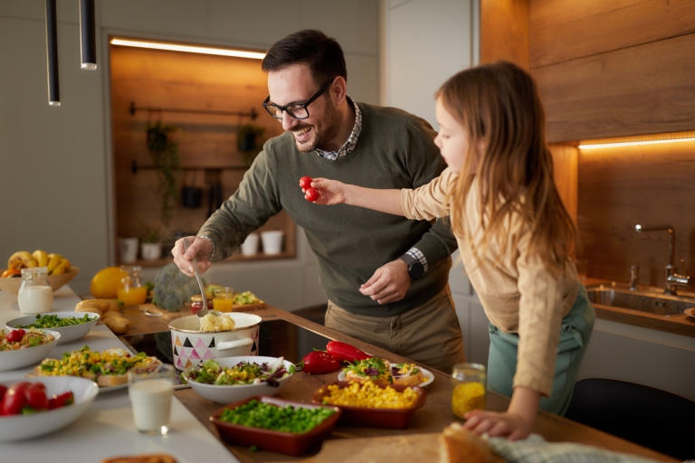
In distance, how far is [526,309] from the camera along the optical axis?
108cm

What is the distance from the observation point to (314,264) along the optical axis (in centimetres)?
476

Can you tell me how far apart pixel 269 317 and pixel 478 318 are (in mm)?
1688

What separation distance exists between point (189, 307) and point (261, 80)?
9.11 feet

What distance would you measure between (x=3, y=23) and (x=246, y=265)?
210 cm

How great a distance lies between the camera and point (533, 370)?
106cm

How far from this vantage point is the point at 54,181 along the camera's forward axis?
149 inches

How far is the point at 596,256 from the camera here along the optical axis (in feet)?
12.0

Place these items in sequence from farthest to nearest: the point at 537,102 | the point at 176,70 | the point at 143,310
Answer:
the point at 176,70, the point at 143,310, the point at 537,102

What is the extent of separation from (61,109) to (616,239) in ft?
10.8

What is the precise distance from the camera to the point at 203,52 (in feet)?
14.9

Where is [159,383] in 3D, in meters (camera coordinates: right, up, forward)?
(-0.33, -0.27, 1.12)

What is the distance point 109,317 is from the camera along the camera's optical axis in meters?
2.09

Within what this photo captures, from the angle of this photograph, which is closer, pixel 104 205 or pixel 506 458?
pixel 506 458

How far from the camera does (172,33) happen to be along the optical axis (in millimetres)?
4062

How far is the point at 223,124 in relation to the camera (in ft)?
15.8

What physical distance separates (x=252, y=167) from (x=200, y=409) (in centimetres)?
120

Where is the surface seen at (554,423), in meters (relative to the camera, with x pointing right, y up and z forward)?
(0.39, -0.37, 1.20)

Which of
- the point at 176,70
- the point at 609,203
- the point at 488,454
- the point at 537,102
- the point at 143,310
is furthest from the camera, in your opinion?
the point at 176,70

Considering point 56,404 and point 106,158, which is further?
point 106,158

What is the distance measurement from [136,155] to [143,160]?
0.20 ft

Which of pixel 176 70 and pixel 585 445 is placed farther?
pixel 176 70

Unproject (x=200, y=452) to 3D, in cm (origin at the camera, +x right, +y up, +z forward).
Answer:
(-24, -37, 104)
